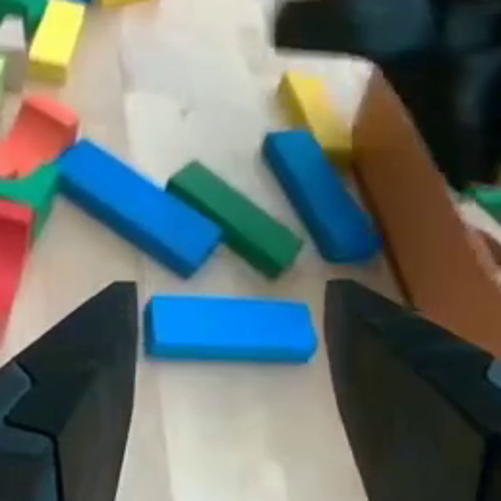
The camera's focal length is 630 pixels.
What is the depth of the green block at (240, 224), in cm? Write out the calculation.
Physical size ≈ 7.3 cm
Edge pixels: (175, 175), (291, 262)
Size in pixels = √((291 − 175)² + (262 − 175)²) = 145 px
Distance from the camera = focal length × physical size ÷ size in pixels = 630 × 7.3 ÷ 145 = 31.7 cm
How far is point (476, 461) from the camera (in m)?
0.061
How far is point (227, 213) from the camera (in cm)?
31.4
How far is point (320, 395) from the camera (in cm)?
27.0
